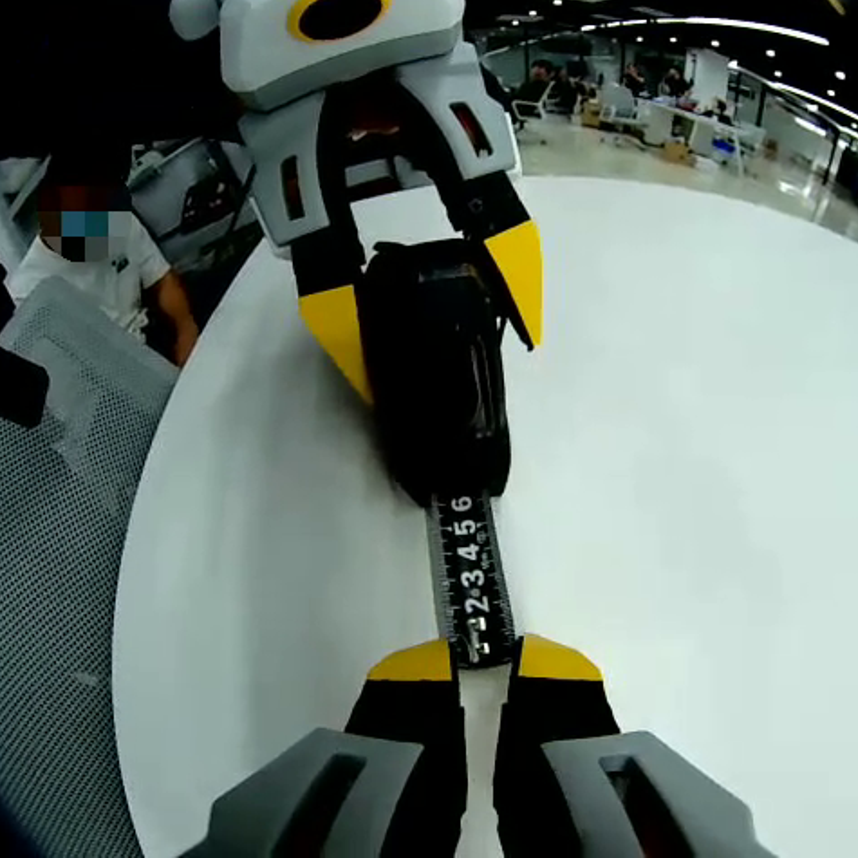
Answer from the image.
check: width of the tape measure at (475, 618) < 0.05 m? yep
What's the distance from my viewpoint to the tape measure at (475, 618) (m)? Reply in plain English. The estimated depth of the tape measure at (475, 618) from the camera is 0.116 m.
